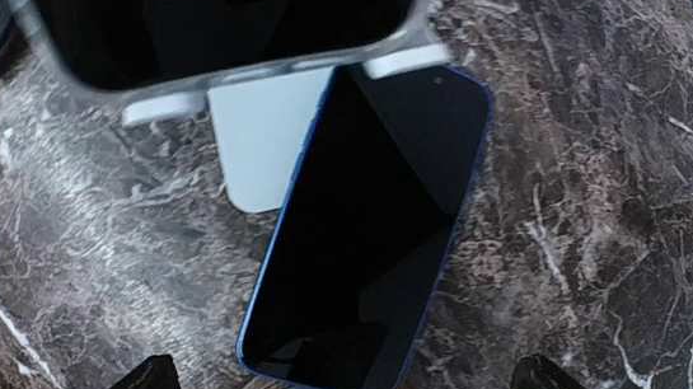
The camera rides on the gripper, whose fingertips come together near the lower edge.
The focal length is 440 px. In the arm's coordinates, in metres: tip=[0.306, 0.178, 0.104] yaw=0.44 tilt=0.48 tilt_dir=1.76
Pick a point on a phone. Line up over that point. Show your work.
Phone: pixel (385, 168)
Where the gripper would land: (321, 291)
Offset right in the image ≈ 0.027 m
Offset up in the image ≈ 0.051 m
Image right, in the arm's axes = (cos(yaw), sin(yaw)) = (cos(0.44), sin(0.44)) = (0.905, 0.426)
Image up, in the arm's axes = (-sin(yaw), cos(yaw)) = (-0.426, 0.905)
Move = offset right * image right + offset up * image up = 0.027 * (0.905, 0.426) + 0.051 * (-0.426, 0.905) = (0.003, 0.058) m
Target = tip + move = (0.306, 0.178) + (0.003, 0.058) = (0.309, 0.236) m
Length of the move = sqrt(0.003^2 + 0.058^2) = 0.058 m
Lined up to begin with (within 0.02 m)? 0.058 >= 0.02, so no
